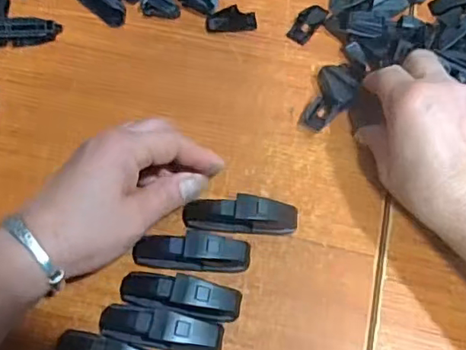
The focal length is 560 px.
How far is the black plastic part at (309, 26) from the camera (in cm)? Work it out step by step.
Opposite edges: (319, 5), (295, 42)
Real size: about 3.7 cm
Apparent size = sqrt((319 - 295)^2 + (42 - 5)^2) = 44 px
Depth = focal length * real size / apparent size = 560 * 3.7 / 44 = 47.1 cm
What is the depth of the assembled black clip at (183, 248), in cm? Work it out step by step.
Opposite edges: (133, 247), (250, 256)
Real size: about 7.6 cm
Apparent size = sqrt((250 - 133)^2 + (256 - 247)^2) = 117 px
Depth = focal length * real size / apparent size = 560 * 7.6 / 117 = 36.4 cm
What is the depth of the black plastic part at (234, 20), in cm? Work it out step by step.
Opposite edges: (205, 20), (256, 19)
Real size: about 4.3 cm
Apparent size = sqrt((256 - 205)^2 + (20 - 19)^2) = 51 px
Depth = focal length * real size / apparent size = 560 * 4.3 / 51 = 47.2 cm
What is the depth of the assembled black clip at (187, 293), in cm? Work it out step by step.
Opposite edges: (122, 281), (240, 307)
Real size: about 7.6 cm
Apparent size = sqrt((240 - 122)^2 + (307 - 281)^2) = 121 px
Depth = focal length * real size / apparent size = 560 * 7.6 / 121 = 35.2 cm
